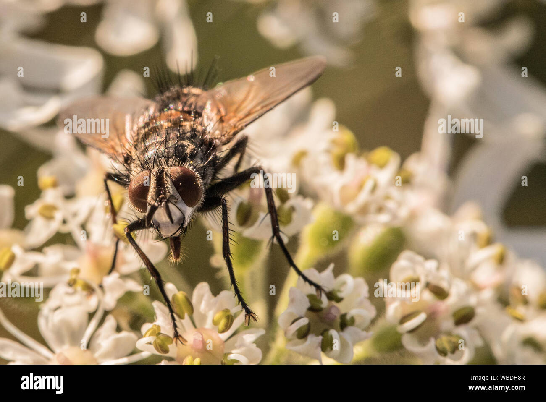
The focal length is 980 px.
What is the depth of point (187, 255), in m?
0.039
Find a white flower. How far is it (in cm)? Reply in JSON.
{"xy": [202, 330], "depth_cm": 3.8}
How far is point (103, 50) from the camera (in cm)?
5.1
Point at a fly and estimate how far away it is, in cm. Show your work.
Position in the image: (188, 155)
Edges: (112, 268), (313, 56)
Apparent size = sqrt((313 - 112)^2 + (268 - 56)^2) = 292 px
Real size ≈ 1.2 cm
Distance = focal length * real size / apparent size = 980 * 1.2 / 292 = 4.0 cm
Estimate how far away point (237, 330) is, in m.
0.038
